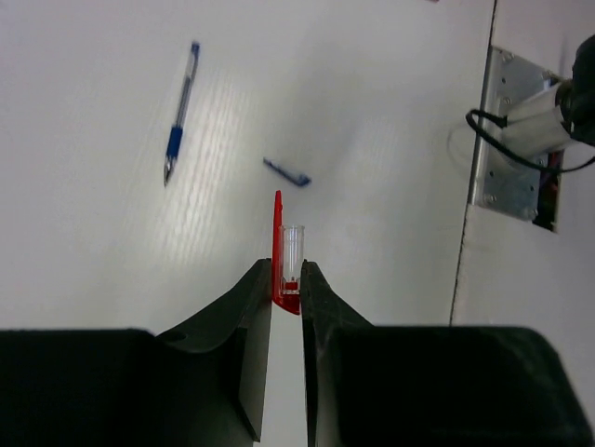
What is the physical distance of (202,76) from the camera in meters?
0.343

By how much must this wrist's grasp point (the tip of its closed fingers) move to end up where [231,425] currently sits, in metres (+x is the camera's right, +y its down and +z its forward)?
(-0.007, 0.021, -0.078)

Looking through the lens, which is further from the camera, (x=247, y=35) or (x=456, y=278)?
(x=456, y=278)

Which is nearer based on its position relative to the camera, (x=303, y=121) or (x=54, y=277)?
(x=54, y=277)

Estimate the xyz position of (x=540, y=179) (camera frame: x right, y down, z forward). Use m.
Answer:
(0.296, -0.055, 0.446)

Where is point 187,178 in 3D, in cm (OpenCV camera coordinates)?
(-10.3, -4.1, 32.9)

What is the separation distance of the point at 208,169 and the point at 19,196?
0.151 metres

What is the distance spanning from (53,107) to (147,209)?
0.115 metres

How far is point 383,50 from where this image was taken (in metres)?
0.405

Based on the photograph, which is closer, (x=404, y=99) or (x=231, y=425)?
(x=231, y=425)

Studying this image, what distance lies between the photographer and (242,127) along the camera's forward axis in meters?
0.349

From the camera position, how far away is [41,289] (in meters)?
0.287

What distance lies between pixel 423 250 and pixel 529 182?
0.569 ft

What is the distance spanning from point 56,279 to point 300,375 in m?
0.225

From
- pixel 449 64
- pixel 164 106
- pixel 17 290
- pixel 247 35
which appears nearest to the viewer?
pixel 17 290

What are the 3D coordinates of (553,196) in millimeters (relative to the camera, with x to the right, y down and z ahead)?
(315, -35, 450)

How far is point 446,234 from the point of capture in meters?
0.402

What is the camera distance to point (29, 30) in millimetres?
306

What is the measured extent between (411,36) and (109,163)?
1.154ft

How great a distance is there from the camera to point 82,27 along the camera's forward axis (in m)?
0.318

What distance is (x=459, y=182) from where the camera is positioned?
16.31 inches

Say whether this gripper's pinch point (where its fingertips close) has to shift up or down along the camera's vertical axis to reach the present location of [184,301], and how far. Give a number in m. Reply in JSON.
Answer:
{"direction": "down", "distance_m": 0.049}

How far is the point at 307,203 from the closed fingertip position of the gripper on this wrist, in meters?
0.214

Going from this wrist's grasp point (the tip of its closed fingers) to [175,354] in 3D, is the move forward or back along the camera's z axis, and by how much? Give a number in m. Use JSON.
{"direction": "back", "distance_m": 0.107}

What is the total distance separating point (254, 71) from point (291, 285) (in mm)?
278

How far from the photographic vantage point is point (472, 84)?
43.5 centimetres

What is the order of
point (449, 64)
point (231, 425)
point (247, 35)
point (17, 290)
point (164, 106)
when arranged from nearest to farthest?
point (231, 425) < point (17, 290) < point (164, 106) < point (247, 35) < point (449, 64)
